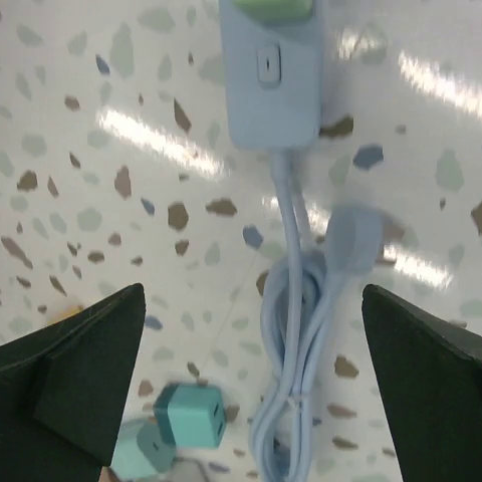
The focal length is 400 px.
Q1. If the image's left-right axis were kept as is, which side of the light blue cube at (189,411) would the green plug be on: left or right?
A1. right

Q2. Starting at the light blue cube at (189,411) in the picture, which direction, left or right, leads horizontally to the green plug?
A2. right

